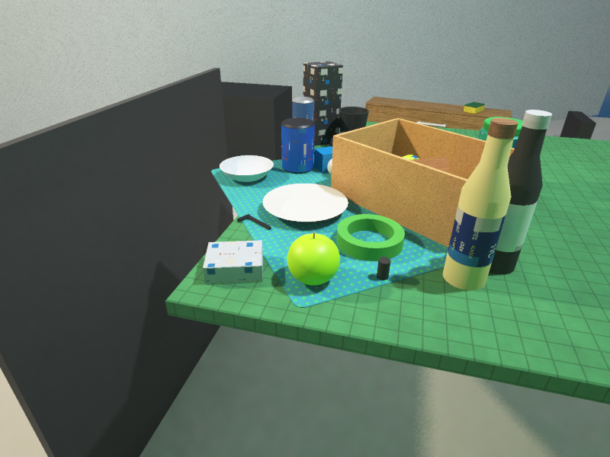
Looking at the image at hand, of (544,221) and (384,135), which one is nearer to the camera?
(544,221)

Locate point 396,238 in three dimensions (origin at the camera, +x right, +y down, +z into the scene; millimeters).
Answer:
(144, 16, 642)

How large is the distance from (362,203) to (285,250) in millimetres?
210

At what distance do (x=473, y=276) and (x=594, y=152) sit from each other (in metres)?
0.786

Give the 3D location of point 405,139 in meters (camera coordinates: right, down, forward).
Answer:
(0.221, -0.195, 0.895)

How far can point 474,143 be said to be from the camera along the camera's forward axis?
30.58 inches

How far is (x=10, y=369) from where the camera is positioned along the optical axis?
0.735 meters

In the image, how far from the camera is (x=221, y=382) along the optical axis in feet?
4.693

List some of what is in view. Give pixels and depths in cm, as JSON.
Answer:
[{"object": "bowl", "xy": [246, 167], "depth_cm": 93.6}, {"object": "bottle", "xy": [481, 211], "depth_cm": 51.2}, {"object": "can", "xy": [297, 145], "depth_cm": 88.9}, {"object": "hex key", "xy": [255, 221], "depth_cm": 72.7}]

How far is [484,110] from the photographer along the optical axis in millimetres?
2226

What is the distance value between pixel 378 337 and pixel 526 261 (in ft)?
0.997

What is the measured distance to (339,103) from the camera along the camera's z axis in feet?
3.513

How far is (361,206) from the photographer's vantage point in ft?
2.588

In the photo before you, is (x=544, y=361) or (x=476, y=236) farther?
(x=476, y=236)

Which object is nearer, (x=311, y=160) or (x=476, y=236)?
(x=476, y=236)

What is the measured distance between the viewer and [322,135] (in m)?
1.092

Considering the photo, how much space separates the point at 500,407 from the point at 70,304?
132.4 cm

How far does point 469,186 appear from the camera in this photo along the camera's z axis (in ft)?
1.702
